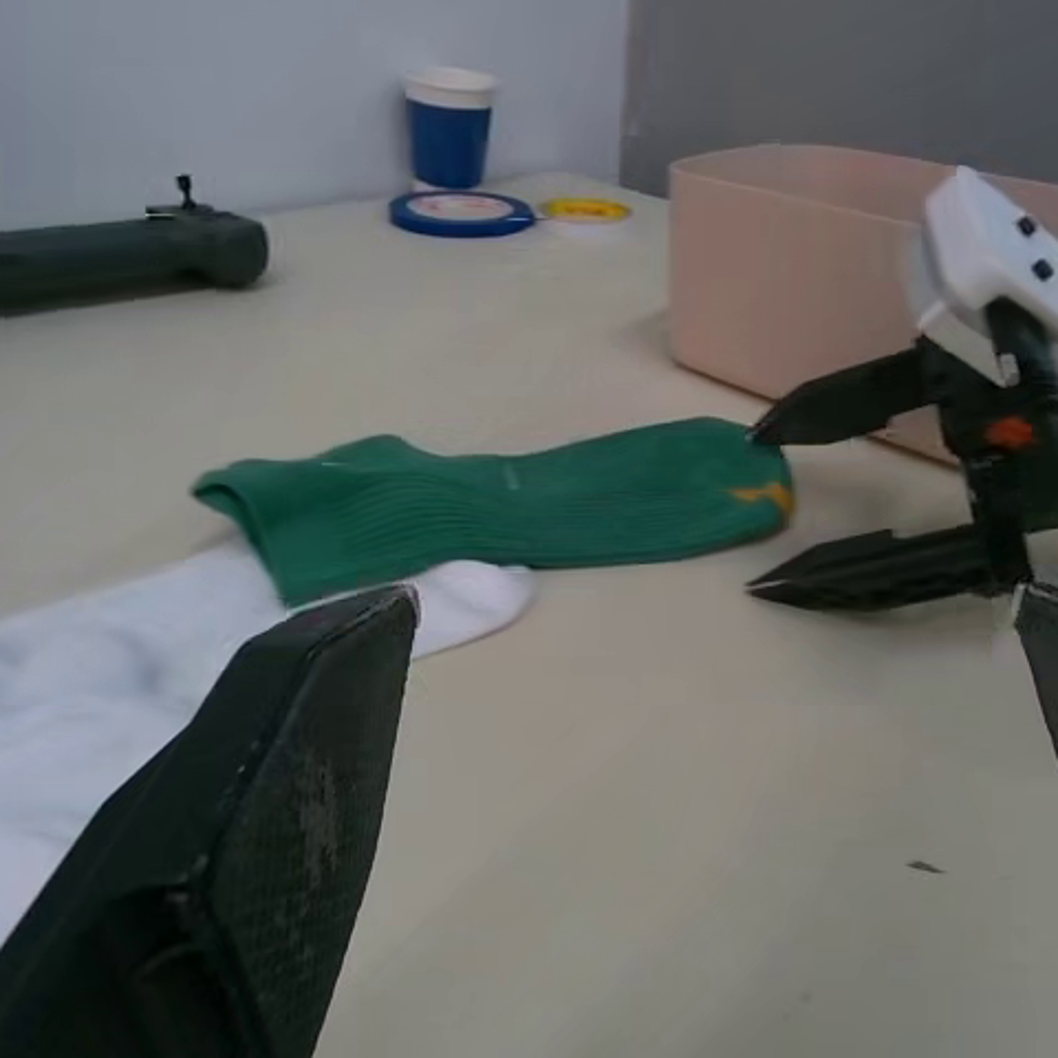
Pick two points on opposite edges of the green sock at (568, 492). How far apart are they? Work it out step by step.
Real size ≈ 19.2 cm
Endpoints: (246, 531), (786, 467)
Size in pixels = sqrt((786 - 246)^2 + (531 - 467)^2) = 544 px
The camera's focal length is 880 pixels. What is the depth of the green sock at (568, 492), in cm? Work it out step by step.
Distance from the camera = focal length * real size / size in pixels = 880 * 19.2 / 544 = 31.1 cm
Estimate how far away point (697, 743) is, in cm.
23.3
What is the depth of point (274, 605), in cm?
26.6
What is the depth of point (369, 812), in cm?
8.5
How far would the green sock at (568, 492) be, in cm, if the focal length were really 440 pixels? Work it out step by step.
Distance from the camera = focal length * real size / size in pixels = 440 * 19.2 / 544 = 15.5 cm
